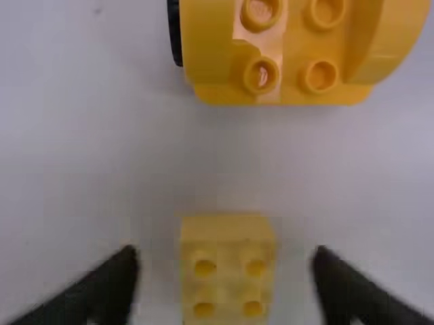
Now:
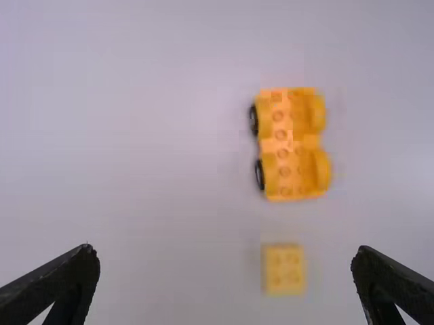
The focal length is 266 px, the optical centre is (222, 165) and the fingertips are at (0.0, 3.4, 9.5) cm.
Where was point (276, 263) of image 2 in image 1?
[200, 267]
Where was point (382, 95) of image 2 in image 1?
out of view
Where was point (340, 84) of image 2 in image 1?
out of view
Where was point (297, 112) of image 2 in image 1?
out of view
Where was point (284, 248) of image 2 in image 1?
[232, 221]
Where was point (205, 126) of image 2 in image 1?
out of view
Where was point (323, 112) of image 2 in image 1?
out of view
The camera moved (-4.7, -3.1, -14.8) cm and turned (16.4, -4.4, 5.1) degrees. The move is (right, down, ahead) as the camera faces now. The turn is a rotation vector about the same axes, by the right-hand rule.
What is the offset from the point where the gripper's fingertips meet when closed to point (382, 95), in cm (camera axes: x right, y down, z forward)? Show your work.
In image 1: out of view, so can't triangulate
Estimated depth: about 24.5 cm
Right of the camera: about 14.9 cm
Down from the camera: about -6.5 cm
From the fingertips = (right, down, depth) - fingertips = (14.9, -6.5, 24.5) - (0.0, 3.4, 9.5) = (14.9, -9.9, 15.0) cm
Between the fingers? no
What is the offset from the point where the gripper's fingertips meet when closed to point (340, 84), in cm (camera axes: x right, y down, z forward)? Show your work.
In image 1: out of view, so can't triangulate
Estimated depth: about 24.4 cm
Right of the camera = (x - centre x) * depth / focal length = (340 - 222) * 24.4 / 266 = 10.8 cm
Down from the camera = (y - centre y) * depth / focal length = (84 - 165) * 24.4 / 266 = -7.4 cm
From the fingertips = (right, down, depth) - fingertips = (10.8, -7.4, 24.4) - (0.0, 3.4, 9.5) = (10.8, -10.8, 14.9) cm
Between the fingers? no
